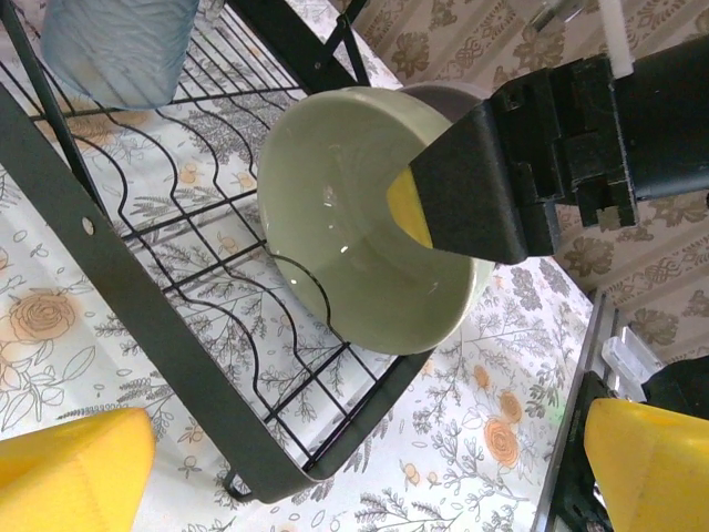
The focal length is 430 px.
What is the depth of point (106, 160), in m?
0.29
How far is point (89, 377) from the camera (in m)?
0.21
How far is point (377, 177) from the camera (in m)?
0.26
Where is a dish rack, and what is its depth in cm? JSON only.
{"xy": [144, 316], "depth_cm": 18.9}
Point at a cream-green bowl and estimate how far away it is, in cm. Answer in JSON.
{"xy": [332, 200], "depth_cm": 28.2}
